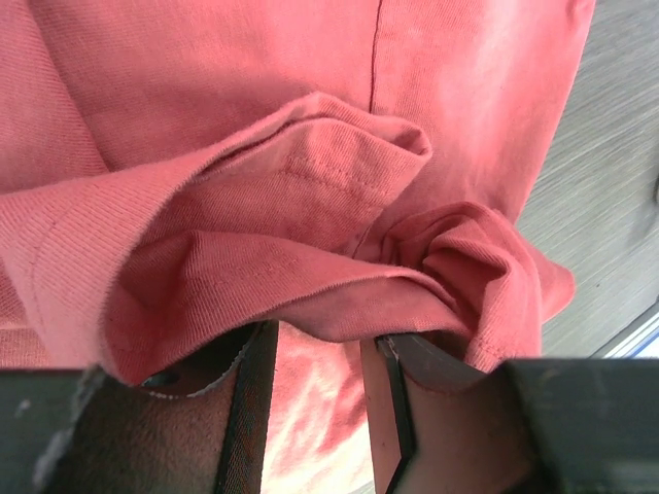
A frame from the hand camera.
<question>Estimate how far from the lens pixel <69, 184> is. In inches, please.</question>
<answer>3.1 inches</answer>
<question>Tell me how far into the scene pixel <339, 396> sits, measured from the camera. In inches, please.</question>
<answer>7.2 inches</answer>
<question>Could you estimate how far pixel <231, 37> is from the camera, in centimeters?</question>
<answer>9.9 centimeters</answer>
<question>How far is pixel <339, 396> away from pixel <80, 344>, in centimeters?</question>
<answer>12.7 centimeters</answer>
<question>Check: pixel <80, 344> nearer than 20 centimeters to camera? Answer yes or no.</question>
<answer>yes</answer>
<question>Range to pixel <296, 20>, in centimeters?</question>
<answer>10.6 centimeters</answer>
